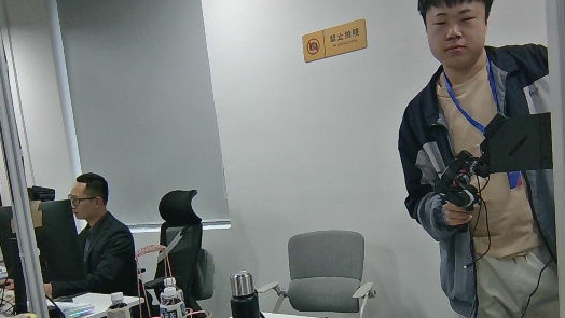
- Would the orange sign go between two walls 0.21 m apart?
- Yes.
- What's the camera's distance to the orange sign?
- 2.73 m.
